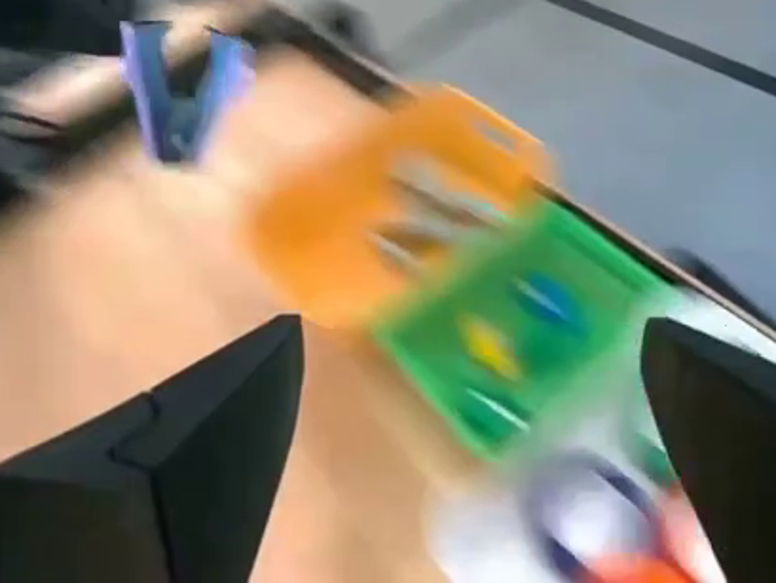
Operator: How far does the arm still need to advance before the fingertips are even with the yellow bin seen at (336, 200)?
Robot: The yellow bin seen at (336, 200): 0.382 meters.
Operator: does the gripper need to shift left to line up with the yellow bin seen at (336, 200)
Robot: Yes
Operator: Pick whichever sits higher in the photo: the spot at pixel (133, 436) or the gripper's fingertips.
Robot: In the photo, the gripper's fingertips appear higher than the spot at pixel (133, 436).
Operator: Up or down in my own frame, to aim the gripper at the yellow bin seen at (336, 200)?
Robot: It's down in the gripper's frame.
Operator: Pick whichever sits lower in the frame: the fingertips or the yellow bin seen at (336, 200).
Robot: In the frame, the fingertips appear lower than the yellow bin seen at (336, 200).
